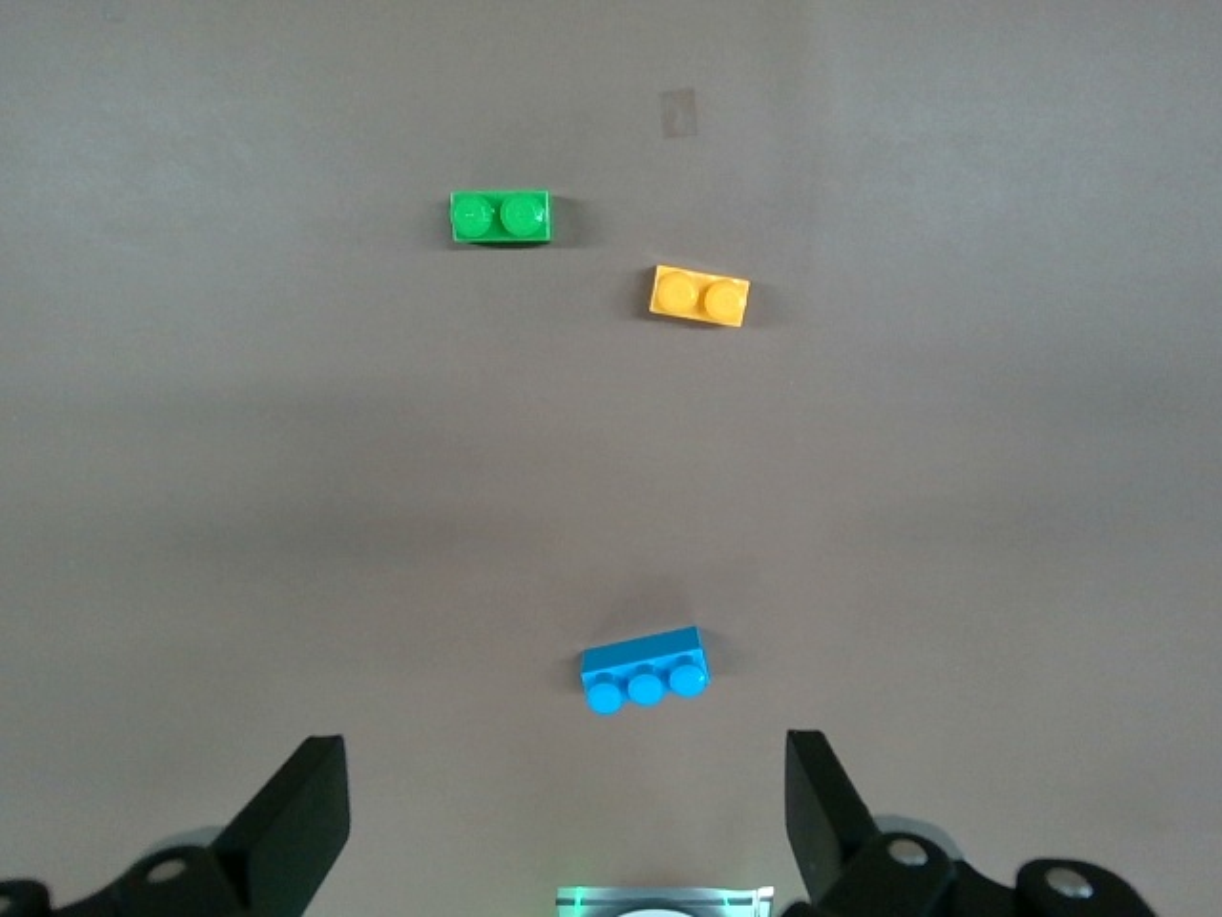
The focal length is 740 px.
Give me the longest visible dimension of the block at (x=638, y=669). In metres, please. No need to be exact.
0.10 metres.

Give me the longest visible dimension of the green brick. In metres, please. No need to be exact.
0.06 metres.

